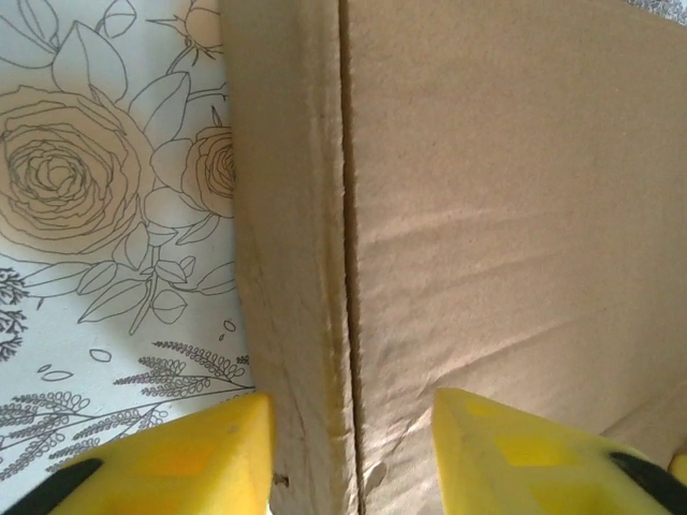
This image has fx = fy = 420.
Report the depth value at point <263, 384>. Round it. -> 13 centimeters
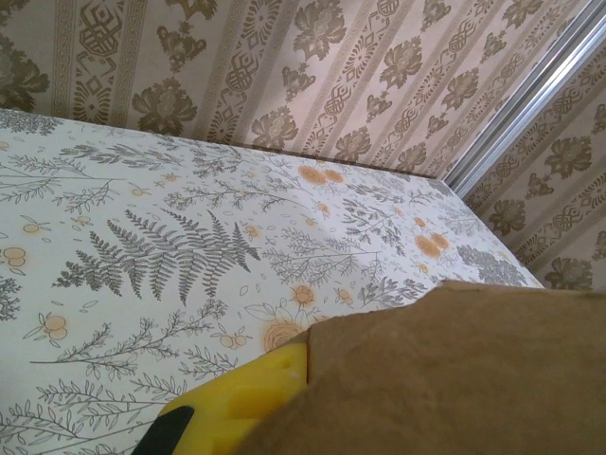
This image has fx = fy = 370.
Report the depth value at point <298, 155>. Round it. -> 54 centimeters
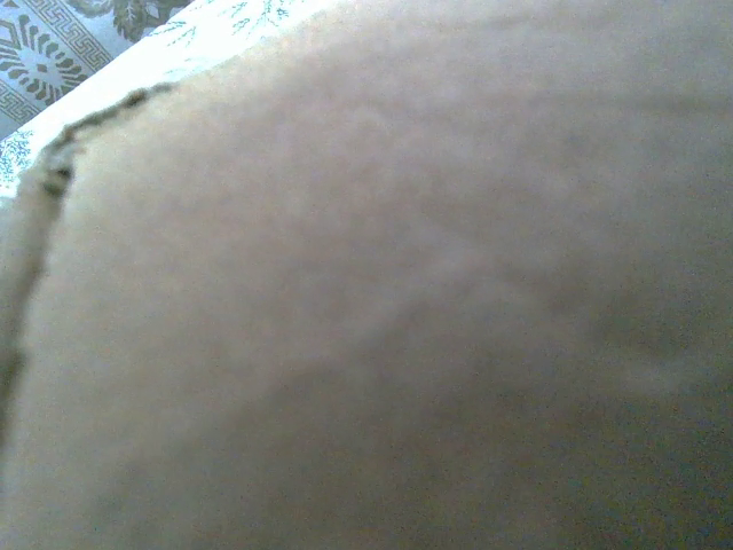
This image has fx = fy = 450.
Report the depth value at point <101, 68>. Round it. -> 27 centimeters
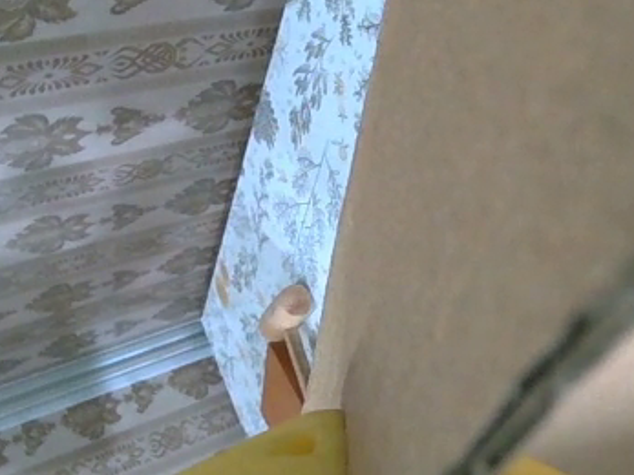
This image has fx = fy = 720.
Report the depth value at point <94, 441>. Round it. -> 92 centimeters
